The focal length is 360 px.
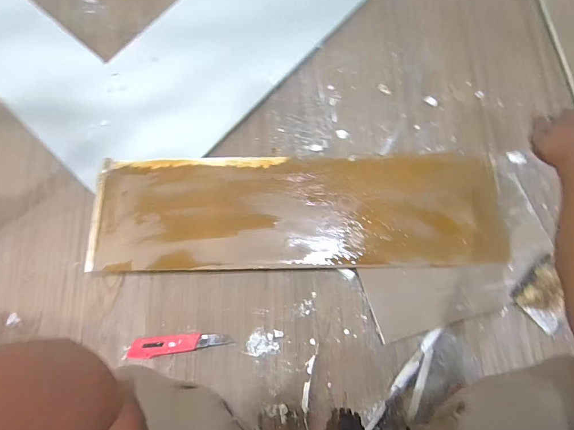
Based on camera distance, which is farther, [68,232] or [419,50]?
[419,50]

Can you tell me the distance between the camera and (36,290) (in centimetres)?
67.9

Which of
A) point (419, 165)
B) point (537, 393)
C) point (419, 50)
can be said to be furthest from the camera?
point (419, 50)

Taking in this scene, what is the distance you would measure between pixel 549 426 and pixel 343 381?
0.397 metres

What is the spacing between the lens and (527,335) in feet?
2.073

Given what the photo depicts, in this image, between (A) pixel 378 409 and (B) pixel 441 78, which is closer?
(A) pixel 378 409

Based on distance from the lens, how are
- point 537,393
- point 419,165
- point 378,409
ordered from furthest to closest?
point 419,165, point 378,409, point 537,393

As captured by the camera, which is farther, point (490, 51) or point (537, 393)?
point (490, 51)

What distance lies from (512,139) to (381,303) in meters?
0.426

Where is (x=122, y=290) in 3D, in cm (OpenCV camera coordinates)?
(-31.1, 14.4, 67.7)

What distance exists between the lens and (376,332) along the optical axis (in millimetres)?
640

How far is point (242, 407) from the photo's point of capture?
0.623m

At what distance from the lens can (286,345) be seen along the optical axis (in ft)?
2.113

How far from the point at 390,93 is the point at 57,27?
74.0 cm

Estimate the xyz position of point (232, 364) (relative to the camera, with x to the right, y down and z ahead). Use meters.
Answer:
(-0.097, 0.268, 0.641)

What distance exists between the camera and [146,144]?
72.9cm

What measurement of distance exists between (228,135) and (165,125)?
13.2cm

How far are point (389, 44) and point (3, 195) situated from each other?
87.7 cm

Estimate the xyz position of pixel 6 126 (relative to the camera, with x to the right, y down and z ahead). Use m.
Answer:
(-0.605, -0.191, 0.769)

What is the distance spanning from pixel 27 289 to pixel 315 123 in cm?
65.0

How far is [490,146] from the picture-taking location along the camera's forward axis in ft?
2.349

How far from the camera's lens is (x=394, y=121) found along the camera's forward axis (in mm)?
738

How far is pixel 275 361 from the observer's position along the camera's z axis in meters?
0.639
